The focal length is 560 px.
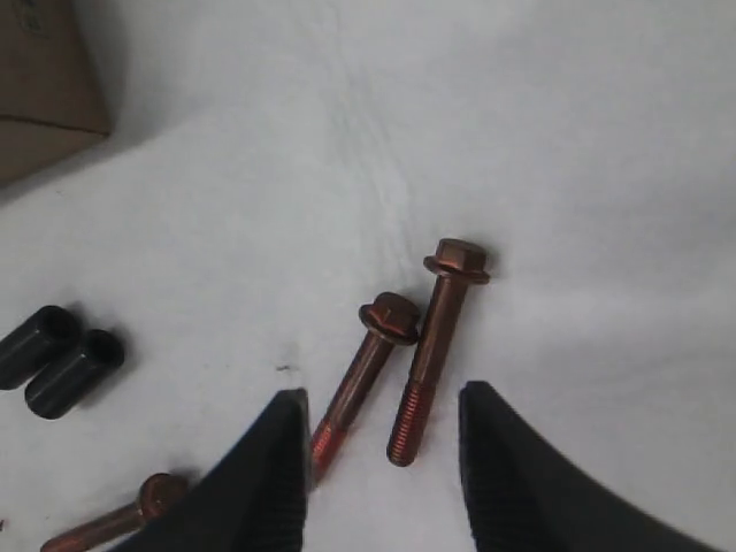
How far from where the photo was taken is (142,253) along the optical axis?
0.206 m

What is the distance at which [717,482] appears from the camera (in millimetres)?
166

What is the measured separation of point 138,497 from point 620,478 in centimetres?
15.7

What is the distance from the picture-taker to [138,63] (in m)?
0.200

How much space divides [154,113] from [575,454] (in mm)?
178

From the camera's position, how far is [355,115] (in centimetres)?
18.3

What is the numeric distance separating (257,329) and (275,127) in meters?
0.069

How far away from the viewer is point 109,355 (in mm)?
201

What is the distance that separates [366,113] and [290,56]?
3.2 cm

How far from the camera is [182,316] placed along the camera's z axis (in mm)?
204

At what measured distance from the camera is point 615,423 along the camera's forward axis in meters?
0.172

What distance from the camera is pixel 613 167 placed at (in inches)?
6.56

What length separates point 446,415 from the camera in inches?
7.23

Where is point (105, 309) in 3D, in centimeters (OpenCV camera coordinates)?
(-9.8, 2.1, 21.1)

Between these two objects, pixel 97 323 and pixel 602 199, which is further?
pixel 97 323

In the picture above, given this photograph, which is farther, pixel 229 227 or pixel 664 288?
pixel 229 227

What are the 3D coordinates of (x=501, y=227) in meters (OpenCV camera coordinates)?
(0.040, -0.008, 0.175)

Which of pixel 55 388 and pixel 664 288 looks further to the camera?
pixel 55 388

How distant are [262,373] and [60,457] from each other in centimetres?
9.2

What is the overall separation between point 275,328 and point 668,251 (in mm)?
125

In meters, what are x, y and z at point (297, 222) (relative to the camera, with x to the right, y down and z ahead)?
(-0.025, -0.010, 0.191)
